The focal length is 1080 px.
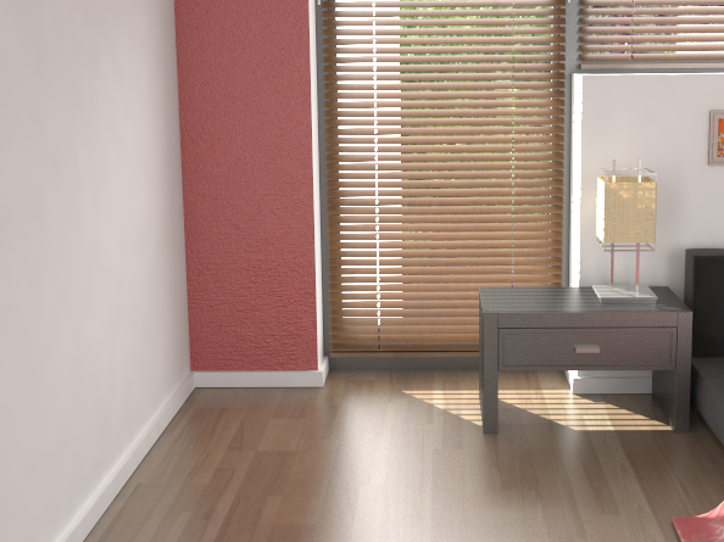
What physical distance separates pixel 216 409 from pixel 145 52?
4.30 ft

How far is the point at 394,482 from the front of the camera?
3.30 meters

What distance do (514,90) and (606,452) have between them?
1.51 meters

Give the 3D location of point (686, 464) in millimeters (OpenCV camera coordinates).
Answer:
(1021, 609, 3370)

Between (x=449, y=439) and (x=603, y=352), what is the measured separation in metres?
0.60

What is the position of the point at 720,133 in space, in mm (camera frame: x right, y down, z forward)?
(1311, -503, 3866)

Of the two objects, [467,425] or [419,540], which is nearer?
[419,540]

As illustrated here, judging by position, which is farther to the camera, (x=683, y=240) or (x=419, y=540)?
(x=683, y=240)

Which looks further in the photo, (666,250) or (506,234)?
(506,234)

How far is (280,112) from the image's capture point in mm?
4070

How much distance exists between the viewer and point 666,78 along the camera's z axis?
12.6ft

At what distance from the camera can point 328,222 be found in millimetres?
4314

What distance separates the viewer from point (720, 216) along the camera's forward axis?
3928mm

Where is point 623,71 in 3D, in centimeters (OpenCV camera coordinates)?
(102, -78, 415)

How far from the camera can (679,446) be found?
139 inches

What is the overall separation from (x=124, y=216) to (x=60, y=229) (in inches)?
22.6

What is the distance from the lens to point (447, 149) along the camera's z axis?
423 cm

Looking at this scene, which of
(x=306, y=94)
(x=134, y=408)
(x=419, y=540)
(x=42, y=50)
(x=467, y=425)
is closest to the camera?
(x=42, y=50)

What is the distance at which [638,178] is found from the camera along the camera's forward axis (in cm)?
372

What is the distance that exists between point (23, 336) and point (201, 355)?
5.56ft

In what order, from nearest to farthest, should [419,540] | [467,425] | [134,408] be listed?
[419,540] → [134,408] → [467,425]

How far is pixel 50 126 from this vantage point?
2.77 meters

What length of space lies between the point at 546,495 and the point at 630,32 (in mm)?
1881
